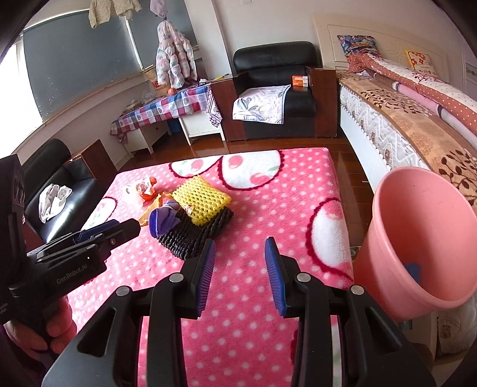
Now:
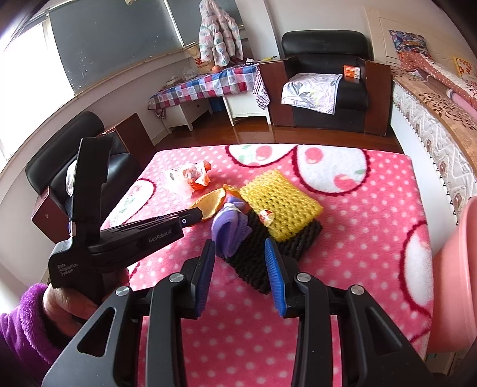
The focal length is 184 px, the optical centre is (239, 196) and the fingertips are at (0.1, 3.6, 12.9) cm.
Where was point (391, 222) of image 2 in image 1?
[299, 203]
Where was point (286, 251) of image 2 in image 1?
[202, 232]
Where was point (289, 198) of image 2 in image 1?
[205, 194]
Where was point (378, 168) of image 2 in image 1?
[291, 162]
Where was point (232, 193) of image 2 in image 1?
[168, 198]
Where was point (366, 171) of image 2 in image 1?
[280, 167]
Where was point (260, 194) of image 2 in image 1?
[185, 194]
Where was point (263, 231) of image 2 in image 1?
[189, 220]
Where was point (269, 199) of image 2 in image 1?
[192, 197]
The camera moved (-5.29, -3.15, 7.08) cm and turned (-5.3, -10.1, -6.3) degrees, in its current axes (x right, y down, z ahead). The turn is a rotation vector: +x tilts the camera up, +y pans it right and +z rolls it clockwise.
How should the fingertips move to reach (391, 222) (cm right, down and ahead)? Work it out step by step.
Same point in image 1: (299, 203)
Lens distortion: too large to triangulate
Depth ≈ 15.7 cm
Right of the camera ≈ 17.6 cm
Down from the camera ≈ 3.1 cm
From the fingertips = (right, down, depth) - fingertips = (17.6, 3.1, 15.7) - (0.1, 3.6, 12.9) = (17.5, -0.5, 2.8) cm
Between the fingers? no
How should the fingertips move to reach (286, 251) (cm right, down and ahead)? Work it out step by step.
Same point in image 1: (202, 232)
Lens distortion: too large to triangulate
Depth ≈ 16.1 cm
Right of the camera ≈ 4.4 cm
Down from the camera ≈ 5.2 cm
From the fingertips = (right, down, depth) - fingertips = (4.4, 5.2, 16.1) - (0.1, 3.6, 12.9) = (4.3, 1.6, 3.2) cm
Between the fingers? no
